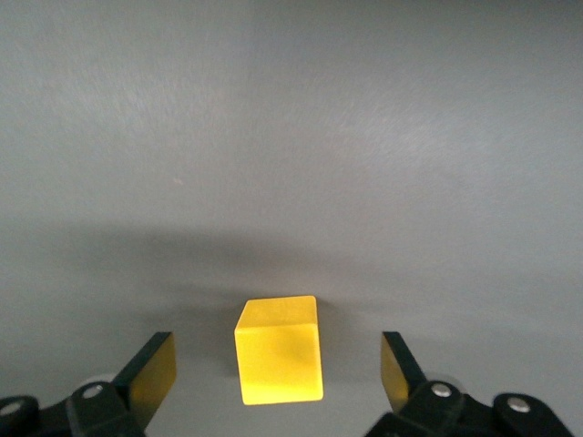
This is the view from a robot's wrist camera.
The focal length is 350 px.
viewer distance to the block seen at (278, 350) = 0.206 meters
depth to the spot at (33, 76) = 0.239 meters
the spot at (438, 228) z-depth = 0.250 meters
